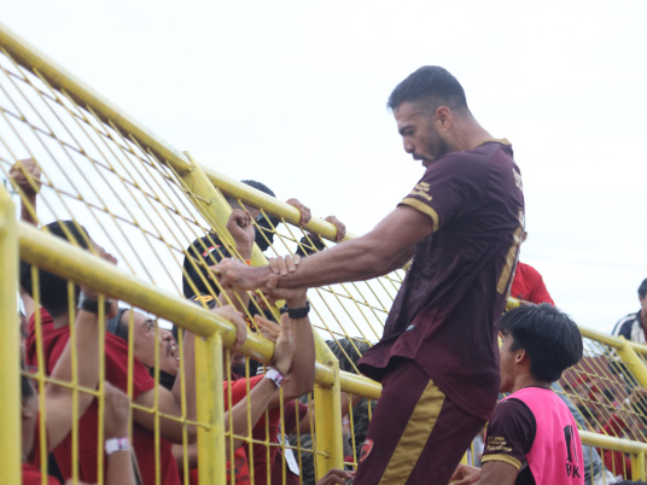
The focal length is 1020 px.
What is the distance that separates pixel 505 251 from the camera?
363 cm

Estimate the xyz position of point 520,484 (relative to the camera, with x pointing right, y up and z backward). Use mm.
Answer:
(756, -927, -3924)

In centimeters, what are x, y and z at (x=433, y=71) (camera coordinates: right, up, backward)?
(44, 68, -409)

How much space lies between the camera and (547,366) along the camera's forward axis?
4.26 meters

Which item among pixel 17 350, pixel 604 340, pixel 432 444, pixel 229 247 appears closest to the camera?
pixel 17 350

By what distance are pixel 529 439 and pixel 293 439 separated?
1321 mm

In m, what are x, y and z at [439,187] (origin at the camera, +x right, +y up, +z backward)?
(0.40, 0.19, -3.49)

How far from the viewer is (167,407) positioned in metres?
2.91

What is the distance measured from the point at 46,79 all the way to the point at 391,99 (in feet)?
4.47

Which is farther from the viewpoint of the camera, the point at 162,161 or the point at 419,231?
the point at 162,161

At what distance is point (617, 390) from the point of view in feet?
21.8

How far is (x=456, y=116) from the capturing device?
3973mm

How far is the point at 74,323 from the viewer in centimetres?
238

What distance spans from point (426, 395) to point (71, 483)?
1.35 meters

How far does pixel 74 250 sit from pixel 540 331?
2.55m

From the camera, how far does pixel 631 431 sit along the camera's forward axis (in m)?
6.33

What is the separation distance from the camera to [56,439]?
7.81 ft

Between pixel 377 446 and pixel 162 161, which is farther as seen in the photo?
pixel 162 161

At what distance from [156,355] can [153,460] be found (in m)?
0.67

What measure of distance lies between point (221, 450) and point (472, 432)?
1015 mm

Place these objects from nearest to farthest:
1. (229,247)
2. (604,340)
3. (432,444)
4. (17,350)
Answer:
(17,350) < (432,444) < (229,247) < (604,340)

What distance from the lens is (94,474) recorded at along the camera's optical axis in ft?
9.32

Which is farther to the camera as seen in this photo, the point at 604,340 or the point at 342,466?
the point at 604,340
